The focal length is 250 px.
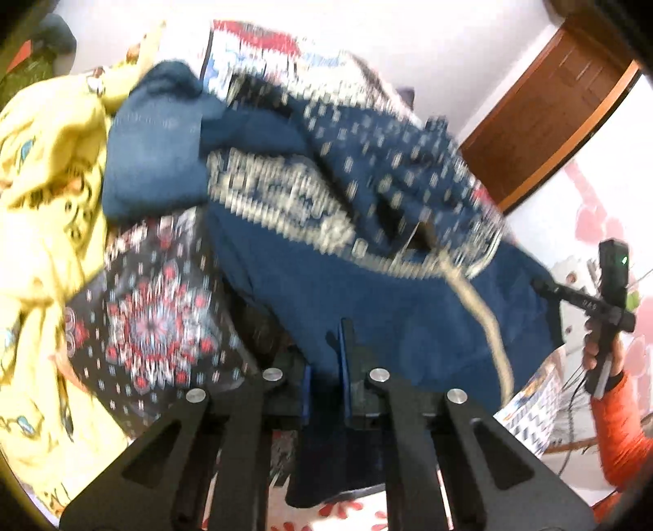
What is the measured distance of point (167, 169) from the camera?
0.717 ft

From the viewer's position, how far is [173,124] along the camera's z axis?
24.4cm

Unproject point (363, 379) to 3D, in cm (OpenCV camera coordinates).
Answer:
(1.2, 3.7, 7.5)

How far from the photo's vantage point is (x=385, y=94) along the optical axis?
0.595m

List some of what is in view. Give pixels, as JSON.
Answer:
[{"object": "crumpled yellow printed garment", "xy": [45, 204]}]

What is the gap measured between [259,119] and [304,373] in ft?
0.993

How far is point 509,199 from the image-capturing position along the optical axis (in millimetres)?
1081

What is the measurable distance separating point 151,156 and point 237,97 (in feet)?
0.571

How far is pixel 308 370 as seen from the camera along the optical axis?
0.083 metres

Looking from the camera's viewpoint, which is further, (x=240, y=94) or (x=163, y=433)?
(x=240, y=94)

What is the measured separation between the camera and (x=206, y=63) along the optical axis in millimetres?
315

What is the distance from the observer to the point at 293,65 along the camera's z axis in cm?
44.3

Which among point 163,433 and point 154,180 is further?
point 154,180

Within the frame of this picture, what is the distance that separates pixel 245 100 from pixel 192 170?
161 millimetres

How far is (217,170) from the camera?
0.756 ft

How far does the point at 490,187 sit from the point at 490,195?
67 millimetres

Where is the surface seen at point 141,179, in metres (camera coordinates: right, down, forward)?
(-0.200, -0.090, 0.205)

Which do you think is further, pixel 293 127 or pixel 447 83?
pixel 447 83
